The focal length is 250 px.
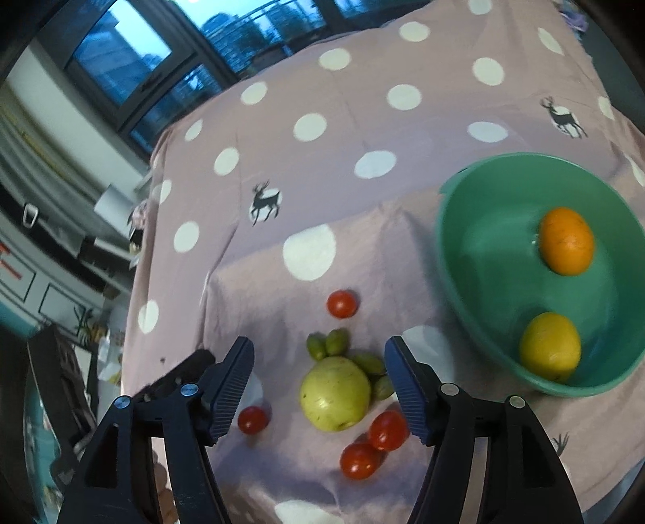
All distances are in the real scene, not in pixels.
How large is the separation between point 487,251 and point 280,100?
0.492 m

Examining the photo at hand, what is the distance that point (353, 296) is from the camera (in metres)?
0.245

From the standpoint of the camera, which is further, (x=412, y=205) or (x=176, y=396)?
(x=412, y=205)

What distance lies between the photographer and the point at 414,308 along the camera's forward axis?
0.611ft

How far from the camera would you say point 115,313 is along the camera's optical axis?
164.7 centimetres

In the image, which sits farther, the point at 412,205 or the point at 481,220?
the point at 412,205

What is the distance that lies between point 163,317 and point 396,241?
418 millimetres

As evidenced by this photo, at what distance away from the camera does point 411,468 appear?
130mm

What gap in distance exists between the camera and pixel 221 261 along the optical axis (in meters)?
0.364

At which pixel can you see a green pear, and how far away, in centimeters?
[334,392], 15.5 centimeters

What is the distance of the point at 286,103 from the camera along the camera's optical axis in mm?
432

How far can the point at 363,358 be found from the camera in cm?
19.6

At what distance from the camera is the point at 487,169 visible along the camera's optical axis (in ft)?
0.542

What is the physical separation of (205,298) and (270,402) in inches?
6.77

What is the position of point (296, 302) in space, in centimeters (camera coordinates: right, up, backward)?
(-2.6, -3.0, -27.6)

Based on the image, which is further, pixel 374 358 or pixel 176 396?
pixel 374 358

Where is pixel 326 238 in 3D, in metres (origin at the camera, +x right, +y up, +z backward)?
(0.006, 0.042, -0.275)

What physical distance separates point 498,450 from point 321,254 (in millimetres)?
248
